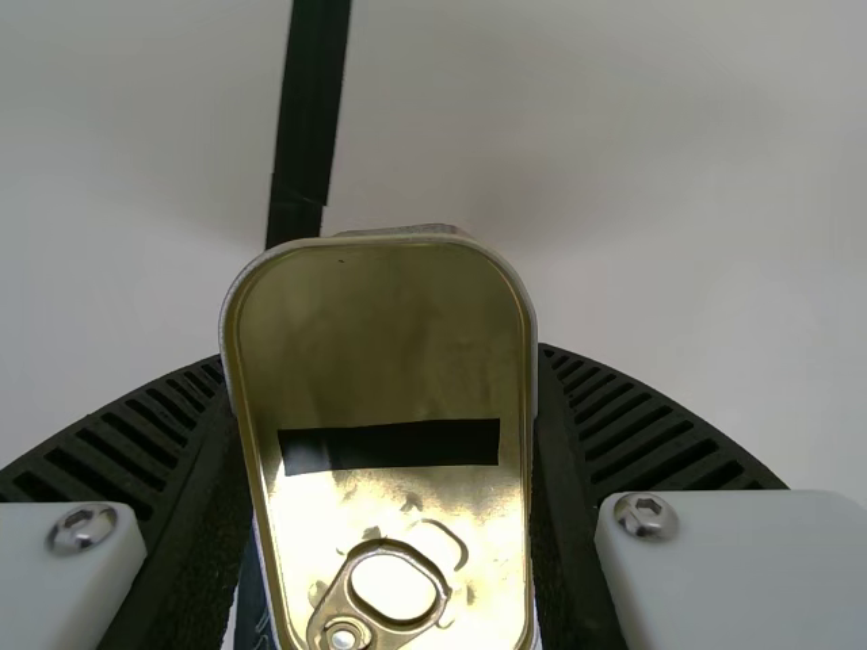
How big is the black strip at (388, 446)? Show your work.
Physical span ≈ 3.9 cm
Endpoints: (281, 451), (498, 441)
Span in the image = √((498 - 281)² + (451 - 441)²) = 217 px
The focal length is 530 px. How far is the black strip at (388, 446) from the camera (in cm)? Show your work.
Distance from the camera = focal length · physical span / span in the image = 530 · 3.9 / 217 = 9.5 cm
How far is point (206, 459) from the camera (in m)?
0.083
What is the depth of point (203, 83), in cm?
17.5
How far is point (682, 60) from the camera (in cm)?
17.7
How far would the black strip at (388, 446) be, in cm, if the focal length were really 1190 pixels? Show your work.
Distance from the camera = focal length · physical span / span in the image = 1190 · 3.9 / 217 = 21.4 cm
